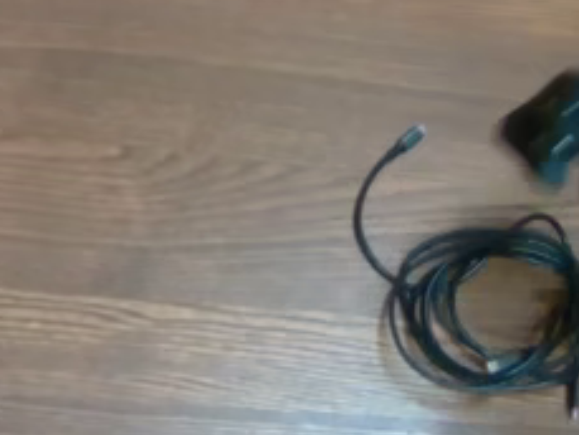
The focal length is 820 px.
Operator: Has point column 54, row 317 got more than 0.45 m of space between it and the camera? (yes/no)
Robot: Yes.
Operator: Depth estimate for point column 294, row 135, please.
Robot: 0.665 m.
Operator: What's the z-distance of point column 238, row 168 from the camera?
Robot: 0.647 m.
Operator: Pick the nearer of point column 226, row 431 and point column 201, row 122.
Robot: Point column 226, row 431.
